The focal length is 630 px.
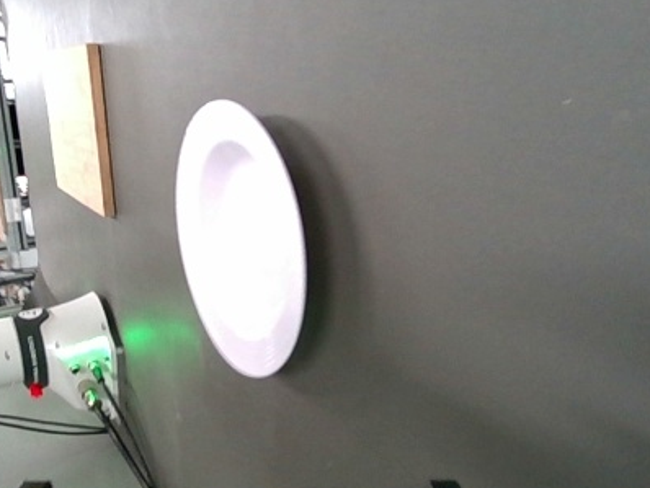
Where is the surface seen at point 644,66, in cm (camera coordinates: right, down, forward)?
(11.9, -6.6, 25.1)

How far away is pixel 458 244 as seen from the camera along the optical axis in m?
0.342

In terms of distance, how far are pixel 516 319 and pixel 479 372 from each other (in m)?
0.042

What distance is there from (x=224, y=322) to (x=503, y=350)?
287 mm

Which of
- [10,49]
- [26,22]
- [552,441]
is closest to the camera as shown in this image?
[552,441]

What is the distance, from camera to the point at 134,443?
0.983 metres

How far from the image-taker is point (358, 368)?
435 mm

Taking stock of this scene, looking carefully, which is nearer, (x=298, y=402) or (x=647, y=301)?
(x=647, y=301)

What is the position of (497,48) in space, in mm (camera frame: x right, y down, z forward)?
(79, -90, 306)

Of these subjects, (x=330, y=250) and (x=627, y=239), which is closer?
(x=627, y=239)

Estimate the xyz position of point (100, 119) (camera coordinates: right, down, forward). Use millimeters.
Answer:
(-313, -172, 864)

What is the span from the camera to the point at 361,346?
1.402 ft

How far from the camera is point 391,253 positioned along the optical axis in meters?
0.390

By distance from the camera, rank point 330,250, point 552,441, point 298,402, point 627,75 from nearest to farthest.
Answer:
1. point 627,75
2. point 552,441
3. point 330,250
4. point 298,402

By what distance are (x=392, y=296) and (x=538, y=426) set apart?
0.117 meters

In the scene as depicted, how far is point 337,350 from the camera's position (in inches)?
17.84

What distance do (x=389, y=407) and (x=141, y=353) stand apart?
0.568m

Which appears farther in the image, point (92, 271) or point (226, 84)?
point (92, 271)

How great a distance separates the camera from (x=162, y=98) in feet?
2.199

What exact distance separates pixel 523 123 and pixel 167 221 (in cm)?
49.5

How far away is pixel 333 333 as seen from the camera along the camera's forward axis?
45.5 cm

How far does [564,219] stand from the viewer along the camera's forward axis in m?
0.287

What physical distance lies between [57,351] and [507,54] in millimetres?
868
